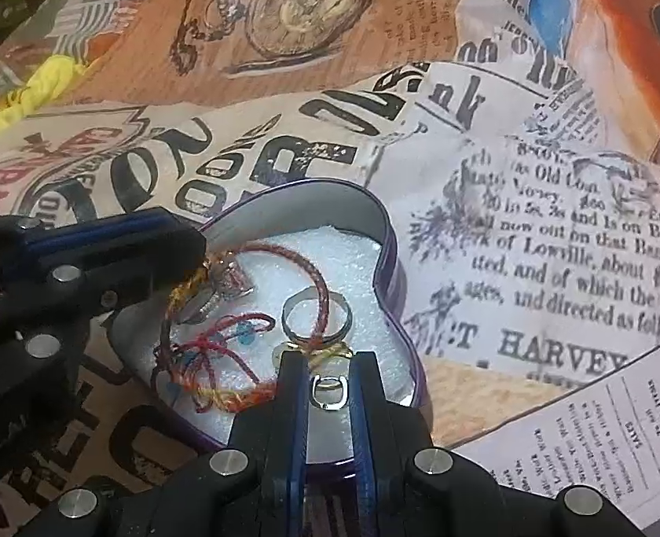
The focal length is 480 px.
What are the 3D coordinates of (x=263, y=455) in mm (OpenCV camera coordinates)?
(-12, 35, 85)

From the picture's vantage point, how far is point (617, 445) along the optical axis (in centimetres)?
12.7

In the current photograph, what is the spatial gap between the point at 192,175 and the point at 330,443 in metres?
0.138

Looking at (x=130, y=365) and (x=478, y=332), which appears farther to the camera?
(x=478, y=332)

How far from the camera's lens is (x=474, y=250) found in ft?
0.575

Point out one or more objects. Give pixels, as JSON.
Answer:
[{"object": "wider silver band ring", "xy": [316, 315]}]

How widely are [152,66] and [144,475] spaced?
0.419 meters

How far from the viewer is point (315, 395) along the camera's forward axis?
0.133m

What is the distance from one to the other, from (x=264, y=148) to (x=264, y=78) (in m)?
0.217

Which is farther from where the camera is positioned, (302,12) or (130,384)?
(302,12)

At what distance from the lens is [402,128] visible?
23.5cm

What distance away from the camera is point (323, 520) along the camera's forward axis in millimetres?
131

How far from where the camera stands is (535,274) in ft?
0.543

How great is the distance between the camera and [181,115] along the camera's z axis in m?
0.376

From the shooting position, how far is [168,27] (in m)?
0.456

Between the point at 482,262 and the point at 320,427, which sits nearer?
the point at 320,427

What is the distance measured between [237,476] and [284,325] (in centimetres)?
7.3

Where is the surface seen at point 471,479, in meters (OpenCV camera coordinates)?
(0.024, 0.036, 0.075)
